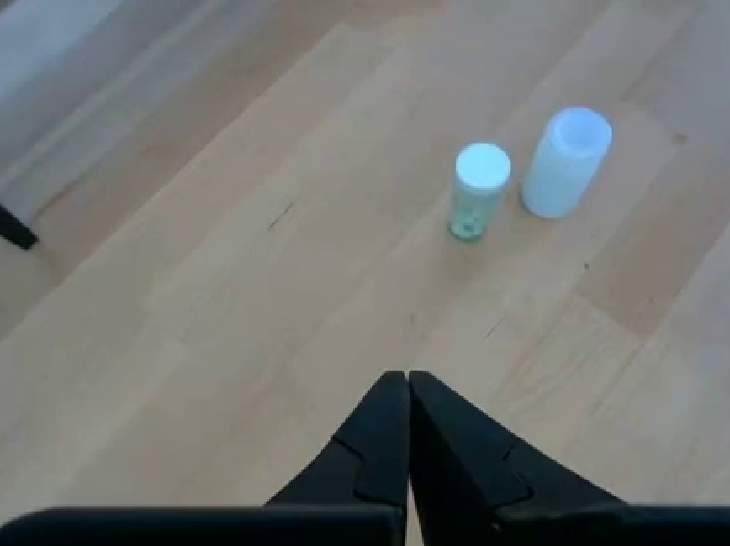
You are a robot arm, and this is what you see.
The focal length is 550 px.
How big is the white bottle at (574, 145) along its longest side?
6.4cm
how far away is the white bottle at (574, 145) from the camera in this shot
27.1cm
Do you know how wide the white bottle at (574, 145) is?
3.2cm
